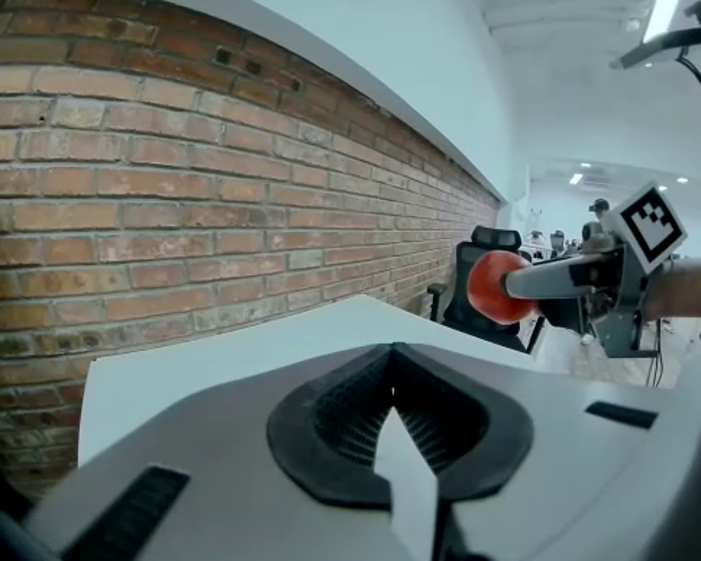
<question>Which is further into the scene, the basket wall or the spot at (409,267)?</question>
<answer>I don't see the basket wall anywhere in the frame.</answer>
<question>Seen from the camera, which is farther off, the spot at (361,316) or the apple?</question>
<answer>the spot at (361,316)</answer>
